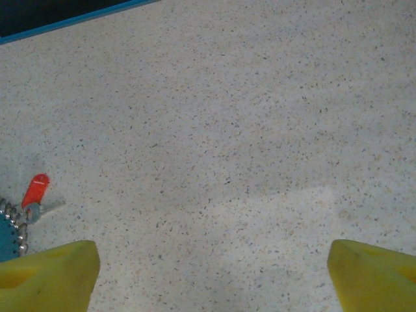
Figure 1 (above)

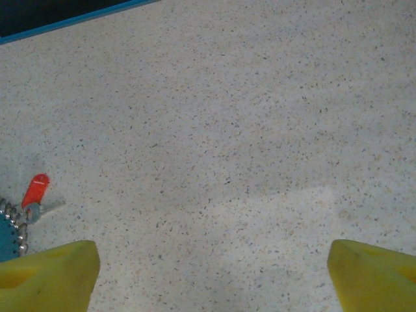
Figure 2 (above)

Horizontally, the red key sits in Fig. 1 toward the left.
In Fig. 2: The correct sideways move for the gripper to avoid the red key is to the right.
